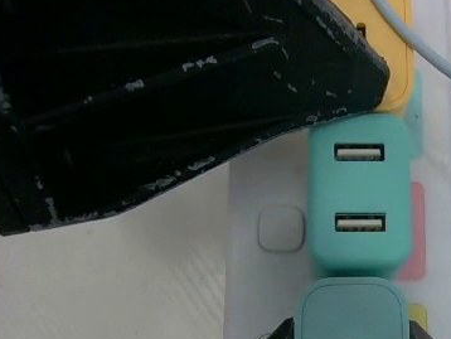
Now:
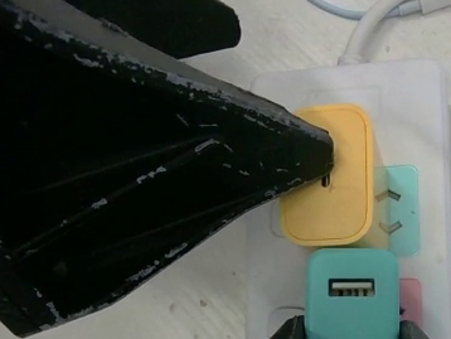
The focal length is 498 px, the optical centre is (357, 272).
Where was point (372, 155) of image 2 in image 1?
moved
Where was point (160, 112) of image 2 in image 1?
moved
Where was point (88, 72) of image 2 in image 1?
moved
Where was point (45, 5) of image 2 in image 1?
out of view
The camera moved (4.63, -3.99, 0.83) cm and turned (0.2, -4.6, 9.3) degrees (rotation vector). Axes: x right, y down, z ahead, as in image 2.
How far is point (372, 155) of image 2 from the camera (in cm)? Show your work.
In image 1: it moved, so can't triangulate
Depth: about 13.9 cm
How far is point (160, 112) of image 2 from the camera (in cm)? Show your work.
In image 1: it moved, so can't triangulate
Depth: about 9.8 cm
